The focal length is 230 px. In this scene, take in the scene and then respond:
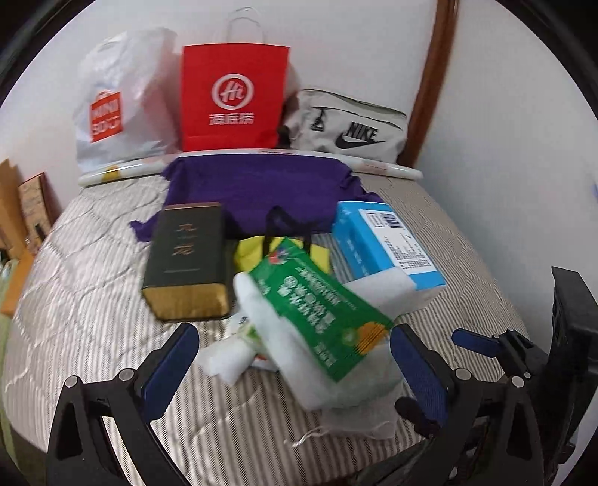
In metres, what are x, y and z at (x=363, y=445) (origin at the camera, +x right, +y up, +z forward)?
(0.063, -0.170, 0.153)

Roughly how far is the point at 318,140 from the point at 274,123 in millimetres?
110

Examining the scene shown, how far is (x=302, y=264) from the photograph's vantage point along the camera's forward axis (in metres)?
0.185

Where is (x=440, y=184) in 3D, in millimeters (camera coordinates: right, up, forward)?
(479, 248, 622)

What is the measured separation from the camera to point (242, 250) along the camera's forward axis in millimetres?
249

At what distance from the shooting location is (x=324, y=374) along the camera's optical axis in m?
0.145

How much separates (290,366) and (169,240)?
0.159 metres

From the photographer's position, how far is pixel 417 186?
569 mm

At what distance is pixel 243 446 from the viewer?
0.463 ft

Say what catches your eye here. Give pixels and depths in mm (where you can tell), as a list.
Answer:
- green packet (321, 310): 160 mm
- rolled sheet (385, 168): 529 mm
- grey Nike bag (348, 127): 475 mm
- striped mattress (93, 299)
- dark green box (187, 258): 187 mm
- purple cloth (258, 187): 391 mm

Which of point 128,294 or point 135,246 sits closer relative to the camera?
point 128,294

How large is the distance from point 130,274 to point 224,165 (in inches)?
10.78

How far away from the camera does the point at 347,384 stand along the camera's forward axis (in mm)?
143

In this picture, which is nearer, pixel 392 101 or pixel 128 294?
pixel 128 294

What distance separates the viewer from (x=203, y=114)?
0.397 metres

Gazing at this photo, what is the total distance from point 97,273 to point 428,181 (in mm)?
902

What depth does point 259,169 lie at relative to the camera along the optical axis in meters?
0.427

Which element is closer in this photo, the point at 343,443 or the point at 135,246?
the point at 343,443
